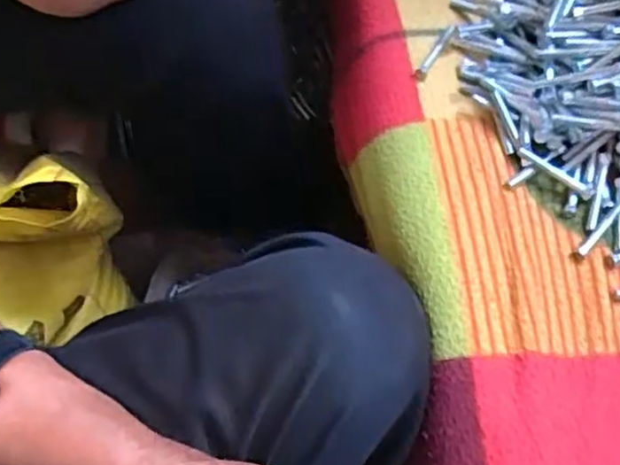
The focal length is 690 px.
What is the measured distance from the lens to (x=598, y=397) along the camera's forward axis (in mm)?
409

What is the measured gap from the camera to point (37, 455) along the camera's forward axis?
0.327 meters

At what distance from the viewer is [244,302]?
1.214 ft

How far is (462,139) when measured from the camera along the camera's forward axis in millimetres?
495

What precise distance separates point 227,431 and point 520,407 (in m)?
0.167

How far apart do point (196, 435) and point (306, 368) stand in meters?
0.067

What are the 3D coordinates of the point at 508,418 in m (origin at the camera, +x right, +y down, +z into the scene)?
(0.113, 0.106, 0.389)

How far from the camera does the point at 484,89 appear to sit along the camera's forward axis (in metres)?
0.500

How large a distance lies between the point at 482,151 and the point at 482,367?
162 mm

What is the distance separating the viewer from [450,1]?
54.8 centimetres

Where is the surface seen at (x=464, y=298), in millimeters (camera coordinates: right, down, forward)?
(97, 42, 428)

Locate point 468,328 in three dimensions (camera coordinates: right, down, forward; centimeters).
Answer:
(9.7, 5.8, 41.9)

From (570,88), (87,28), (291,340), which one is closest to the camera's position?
(291,340)

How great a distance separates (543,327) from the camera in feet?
1.401

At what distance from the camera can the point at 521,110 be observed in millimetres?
490

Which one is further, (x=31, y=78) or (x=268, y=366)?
(x=31, y=78)

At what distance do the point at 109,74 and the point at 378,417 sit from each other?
0.438 meters

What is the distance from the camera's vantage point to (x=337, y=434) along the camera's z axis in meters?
0.367

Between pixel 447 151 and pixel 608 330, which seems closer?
pixel 608 330

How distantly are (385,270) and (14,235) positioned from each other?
1.114ft

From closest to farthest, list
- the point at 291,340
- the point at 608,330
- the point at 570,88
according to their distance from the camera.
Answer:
the point at 291,340 < the point at 608,330 < the point at 570,88

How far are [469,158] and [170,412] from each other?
0.268 m

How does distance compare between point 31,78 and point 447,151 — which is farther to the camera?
point 31,78
